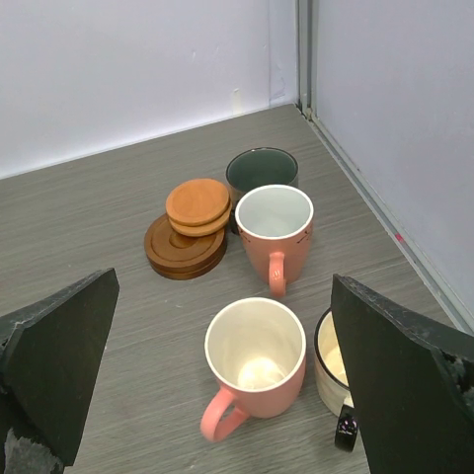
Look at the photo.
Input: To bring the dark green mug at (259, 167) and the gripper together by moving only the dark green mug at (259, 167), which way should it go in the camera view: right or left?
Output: Left.
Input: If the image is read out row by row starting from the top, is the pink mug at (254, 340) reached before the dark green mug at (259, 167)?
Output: No.
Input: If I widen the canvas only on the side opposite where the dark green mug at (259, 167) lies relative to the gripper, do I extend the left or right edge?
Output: Left.
